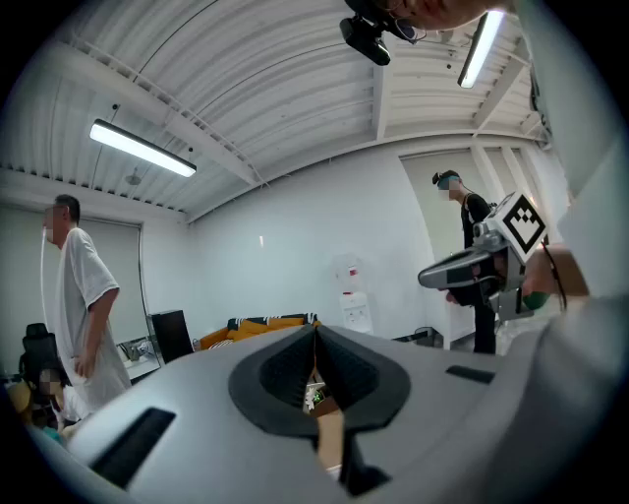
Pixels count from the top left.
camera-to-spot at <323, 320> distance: 2.00 m
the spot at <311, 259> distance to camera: 2.10 m
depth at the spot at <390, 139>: 1.71 m
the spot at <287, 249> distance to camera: 2.20 m
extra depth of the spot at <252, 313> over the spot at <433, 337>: 0.95 m
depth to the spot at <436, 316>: 1.41 m
